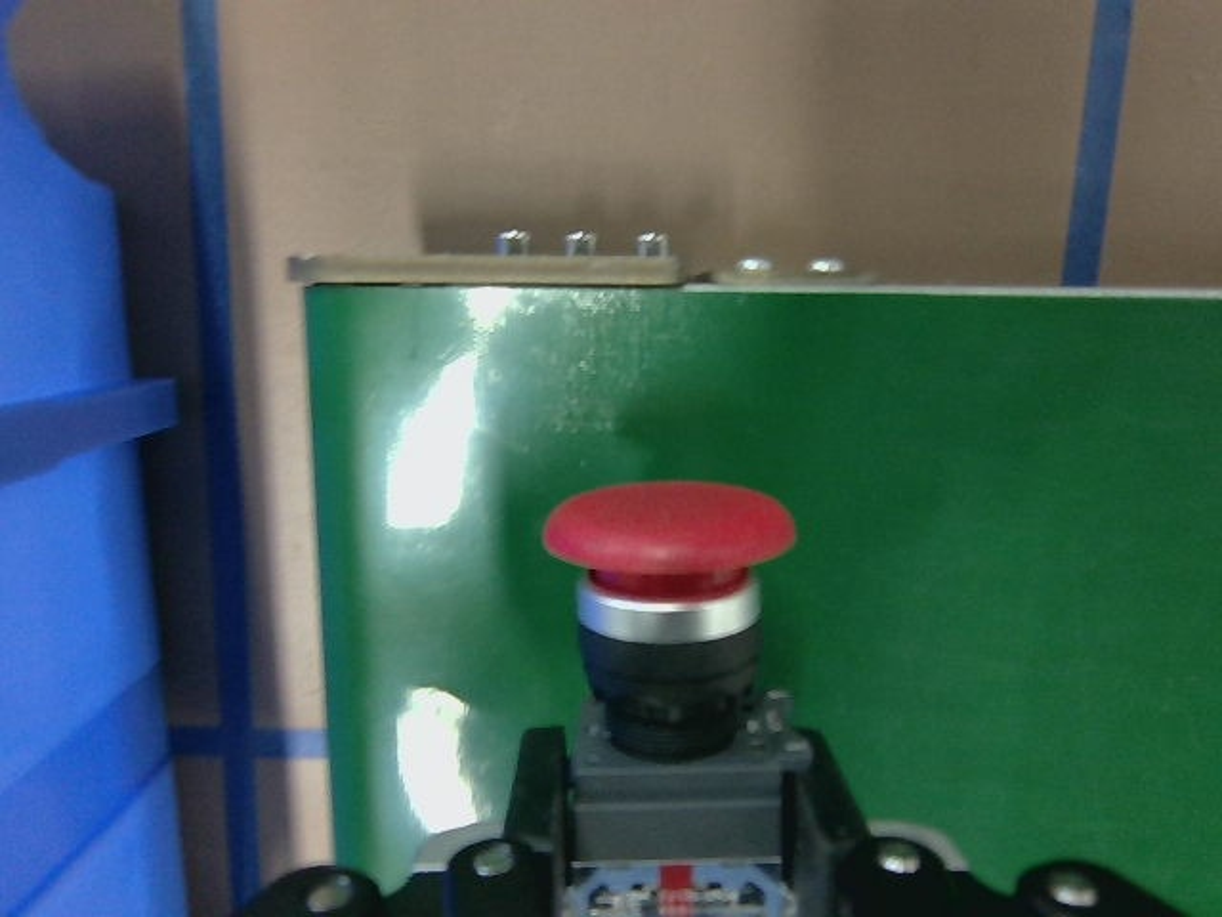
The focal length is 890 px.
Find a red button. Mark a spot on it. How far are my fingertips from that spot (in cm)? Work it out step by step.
Where the fingertips would meet: pixel (684, 779), depth ~ 16.0 cm
Red button: pixel (659, 539), depth ~ 14.0 cm
Forward = object depth - fingertip depth = 14.0 - 16.0 = -2.0 cm
Right of the fingertips ~ -0.6 cm
Down from the fingertips ~ -4.5 cm
Distance = sqrt(forward**2 + right**2 + down**2) = sqrt((-2.0)**2 + (-0.6)**2 + (-4.5)**2) = 5.0 cm
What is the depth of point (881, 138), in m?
0.237
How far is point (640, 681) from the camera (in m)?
0.139
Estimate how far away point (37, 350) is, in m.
0.205
